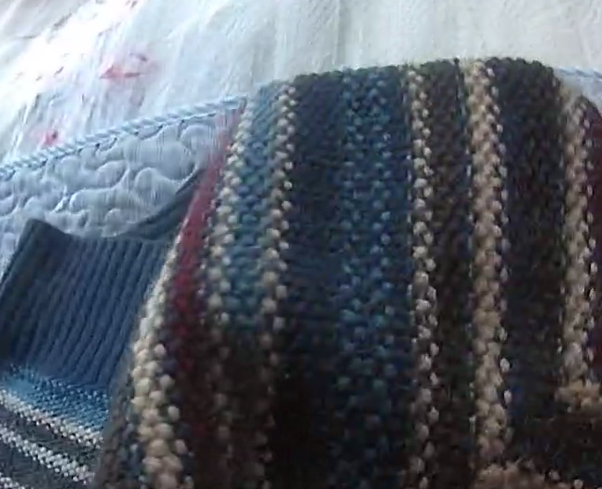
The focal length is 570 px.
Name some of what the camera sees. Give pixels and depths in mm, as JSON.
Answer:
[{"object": "sleeve", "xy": [395, 377], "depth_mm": 106}]

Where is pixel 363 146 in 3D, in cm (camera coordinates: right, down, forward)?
(1.4, -2.2, 12.6)

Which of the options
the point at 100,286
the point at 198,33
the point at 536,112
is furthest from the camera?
the point at 198,33

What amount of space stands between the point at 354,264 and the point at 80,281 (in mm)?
236

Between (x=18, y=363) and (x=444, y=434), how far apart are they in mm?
274

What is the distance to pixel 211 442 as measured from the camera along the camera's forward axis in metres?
0.10

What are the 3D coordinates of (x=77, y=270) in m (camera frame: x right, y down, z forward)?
(-0.127, 0.012, 0.313)

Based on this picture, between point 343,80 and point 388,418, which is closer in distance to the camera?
point 388,418

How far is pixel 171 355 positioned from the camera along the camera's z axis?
10.3 centimetres

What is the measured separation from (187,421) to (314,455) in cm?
2.6

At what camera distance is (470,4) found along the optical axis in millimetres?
317

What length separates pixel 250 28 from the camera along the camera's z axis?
359mm

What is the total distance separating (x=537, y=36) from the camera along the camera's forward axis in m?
0.29

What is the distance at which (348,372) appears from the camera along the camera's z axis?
10.7cm

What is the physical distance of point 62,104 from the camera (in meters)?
0.41

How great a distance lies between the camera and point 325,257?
11.5 cm

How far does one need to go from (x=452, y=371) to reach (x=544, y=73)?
0.07m

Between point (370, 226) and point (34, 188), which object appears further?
point (34, 188)
